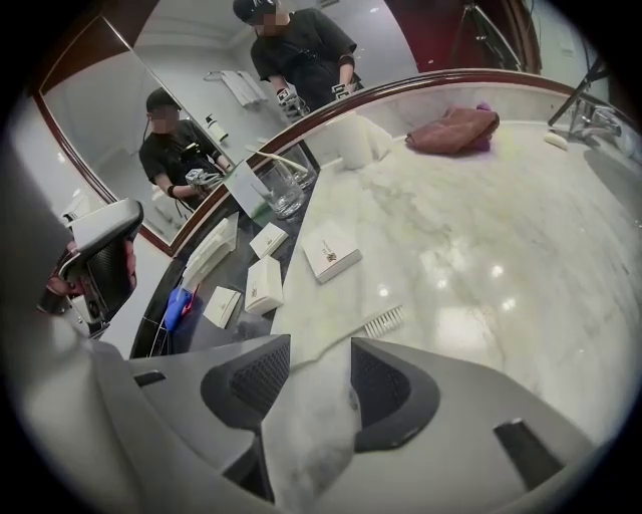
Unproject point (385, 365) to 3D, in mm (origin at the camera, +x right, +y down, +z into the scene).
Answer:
(32, 54, 64)

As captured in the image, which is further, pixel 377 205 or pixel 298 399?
pixel 377 205

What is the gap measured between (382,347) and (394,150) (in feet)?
1.168

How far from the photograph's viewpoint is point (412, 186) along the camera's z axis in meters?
0.175

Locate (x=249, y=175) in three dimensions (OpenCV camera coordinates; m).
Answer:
(-0.205, -0.235, 0.363)

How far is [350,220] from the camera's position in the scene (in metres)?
0.197

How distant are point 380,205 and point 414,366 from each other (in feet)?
0.596

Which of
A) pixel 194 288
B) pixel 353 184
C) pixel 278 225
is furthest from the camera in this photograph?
pixel 194 288

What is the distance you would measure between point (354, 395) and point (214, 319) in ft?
0.763

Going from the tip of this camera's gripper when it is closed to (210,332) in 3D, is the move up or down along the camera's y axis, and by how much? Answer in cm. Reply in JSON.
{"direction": "down", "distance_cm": 7.6}

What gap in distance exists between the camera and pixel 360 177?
0.835ft

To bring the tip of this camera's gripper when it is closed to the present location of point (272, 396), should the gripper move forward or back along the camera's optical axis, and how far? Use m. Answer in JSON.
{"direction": "back", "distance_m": 0.036}

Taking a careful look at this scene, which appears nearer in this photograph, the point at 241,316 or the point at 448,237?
the point at 448,237

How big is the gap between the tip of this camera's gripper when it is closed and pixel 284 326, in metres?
0.060

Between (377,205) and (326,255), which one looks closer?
(326,255)

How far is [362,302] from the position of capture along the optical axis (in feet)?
0.417

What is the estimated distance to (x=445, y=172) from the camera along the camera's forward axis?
160 millimetres

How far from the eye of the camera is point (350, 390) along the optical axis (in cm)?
9.0

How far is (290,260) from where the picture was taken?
8.33 inches

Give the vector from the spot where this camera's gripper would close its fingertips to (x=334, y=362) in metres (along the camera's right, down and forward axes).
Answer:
(0.016, 0.030, 0.001)

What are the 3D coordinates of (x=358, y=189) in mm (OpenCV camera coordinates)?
(59, -117, 233)

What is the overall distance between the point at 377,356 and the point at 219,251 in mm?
398

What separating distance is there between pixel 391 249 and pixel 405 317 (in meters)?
0.067

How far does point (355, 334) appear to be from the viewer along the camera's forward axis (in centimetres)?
11.4

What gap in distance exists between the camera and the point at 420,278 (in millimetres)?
112

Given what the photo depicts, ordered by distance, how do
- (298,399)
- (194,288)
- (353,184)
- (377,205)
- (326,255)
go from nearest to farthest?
(298,399) → (326,255) → (377,205) → (353,184) → (194,288)

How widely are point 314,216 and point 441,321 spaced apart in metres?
0.224
